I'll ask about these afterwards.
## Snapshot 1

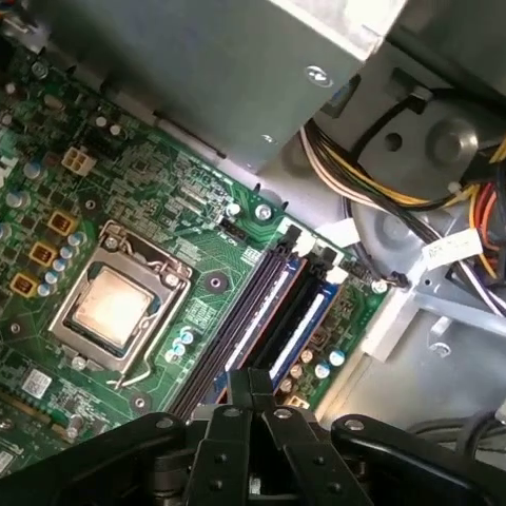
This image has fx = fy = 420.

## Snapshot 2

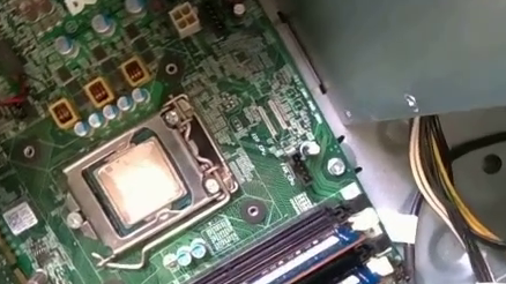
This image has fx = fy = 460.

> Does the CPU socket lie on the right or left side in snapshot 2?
Left
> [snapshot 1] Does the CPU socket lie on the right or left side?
Left
